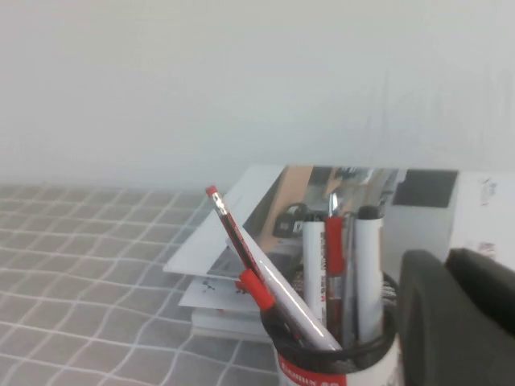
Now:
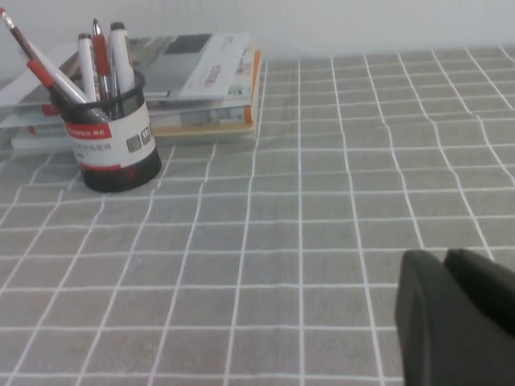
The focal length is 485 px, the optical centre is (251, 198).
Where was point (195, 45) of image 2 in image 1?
[437, 192]
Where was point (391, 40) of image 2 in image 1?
out of view
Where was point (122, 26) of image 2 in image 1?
[375, 216]
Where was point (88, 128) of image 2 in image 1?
[315, 376]
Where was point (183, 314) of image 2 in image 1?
out of view
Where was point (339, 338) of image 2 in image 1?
out of view
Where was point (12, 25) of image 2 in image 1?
[224, 210]
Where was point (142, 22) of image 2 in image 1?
[354, 147]
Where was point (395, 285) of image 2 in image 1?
out of view
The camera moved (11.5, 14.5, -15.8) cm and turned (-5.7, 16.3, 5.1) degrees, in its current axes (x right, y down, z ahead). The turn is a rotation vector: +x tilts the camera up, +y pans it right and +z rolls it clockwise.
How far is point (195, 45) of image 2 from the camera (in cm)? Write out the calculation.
Same point in image 1: (437, 192)
Lens distortion: small
Corrected for the turn = (437, 192) rotated by (5.7, -16.3, -5.1) degrees = (288, 135)
Disparity in x = 288 - 195 = 93 px
Pixels from centre = 288 - 251 = 37 px
Depth = (focal length * move right - pixels from centre * move ahead) / disparity = (485 * 11.5 - 37 * (-15.8)) / 93 = (5577.5 - (-584.6)) / 93 = 6162.1 / 93 = 66.3 cm
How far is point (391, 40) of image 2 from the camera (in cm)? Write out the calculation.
Same point in image 1: out of view, so can't triangulate
Depth by eye ~ 73.9 cm
